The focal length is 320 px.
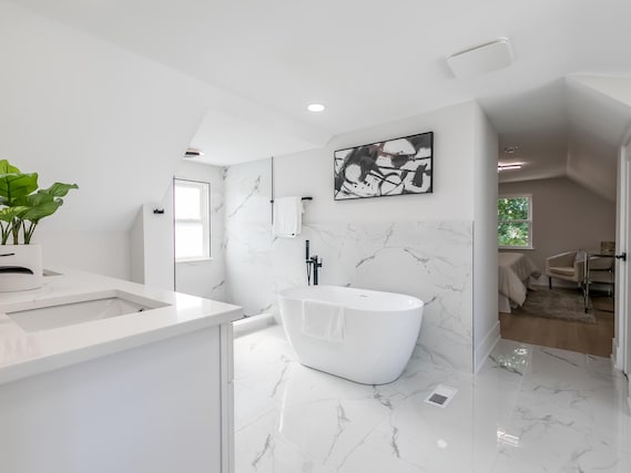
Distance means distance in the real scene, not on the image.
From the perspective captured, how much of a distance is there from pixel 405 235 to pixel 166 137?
214 cm

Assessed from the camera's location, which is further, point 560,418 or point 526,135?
point 526,135

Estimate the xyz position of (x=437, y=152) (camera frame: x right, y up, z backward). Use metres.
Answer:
(1.05, 0.72, -2.74)

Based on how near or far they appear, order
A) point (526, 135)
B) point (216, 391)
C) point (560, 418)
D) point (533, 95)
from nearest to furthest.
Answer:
1. point (216, 391)
2. point (560, 418)
3. point (533, 95)
4. point (526, 135)

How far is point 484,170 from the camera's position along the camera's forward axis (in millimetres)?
2858

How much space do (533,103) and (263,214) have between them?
3011 millimetres

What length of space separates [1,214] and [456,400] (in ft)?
8.67

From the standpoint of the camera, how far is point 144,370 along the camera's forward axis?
2.76 feet

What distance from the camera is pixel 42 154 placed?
218 centimetres

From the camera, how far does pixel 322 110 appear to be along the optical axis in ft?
9.11

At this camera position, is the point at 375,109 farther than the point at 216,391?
Yes

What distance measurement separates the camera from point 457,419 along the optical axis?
6.51ft

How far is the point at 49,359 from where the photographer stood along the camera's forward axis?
0.66m

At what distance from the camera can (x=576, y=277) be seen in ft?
16.3

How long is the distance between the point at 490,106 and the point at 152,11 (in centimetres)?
247

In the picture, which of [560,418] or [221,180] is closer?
[560,418]

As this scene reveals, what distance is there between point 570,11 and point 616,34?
0.37 meters

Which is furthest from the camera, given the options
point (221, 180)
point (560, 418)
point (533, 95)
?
point (221, 180)

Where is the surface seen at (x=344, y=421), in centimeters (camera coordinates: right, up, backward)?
(18, -114, -199)

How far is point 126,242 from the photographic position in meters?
3.24

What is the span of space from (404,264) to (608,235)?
5.06 metres

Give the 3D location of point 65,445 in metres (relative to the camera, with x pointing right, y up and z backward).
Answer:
(-0.53, -0.44, -0.71)

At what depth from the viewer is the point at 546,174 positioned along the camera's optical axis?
5.58 meters
